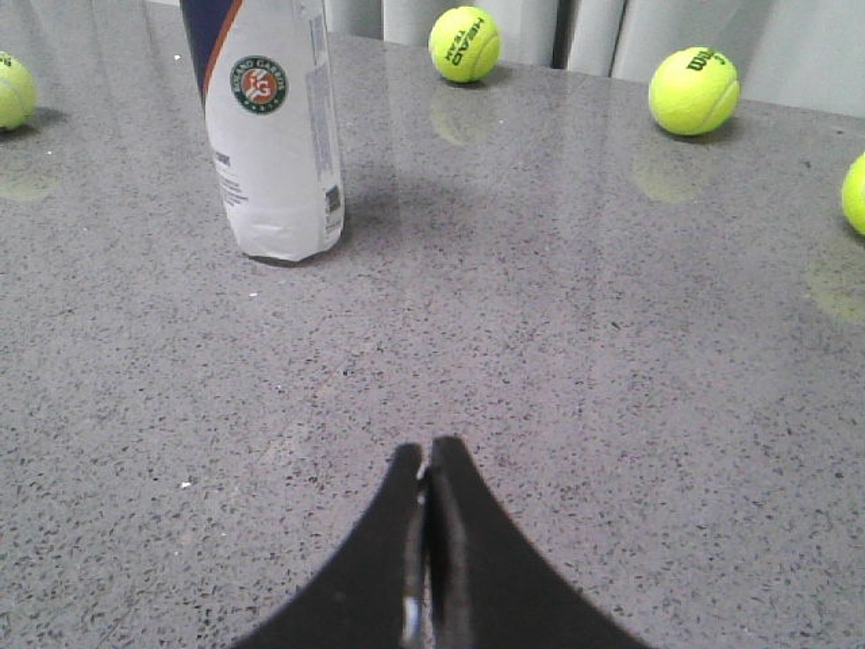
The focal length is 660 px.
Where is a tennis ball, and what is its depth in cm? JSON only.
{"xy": [695, 84], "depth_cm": 50.7}
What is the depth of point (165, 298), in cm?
39.0
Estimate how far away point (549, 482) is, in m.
0.292
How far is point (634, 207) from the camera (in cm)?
46.5
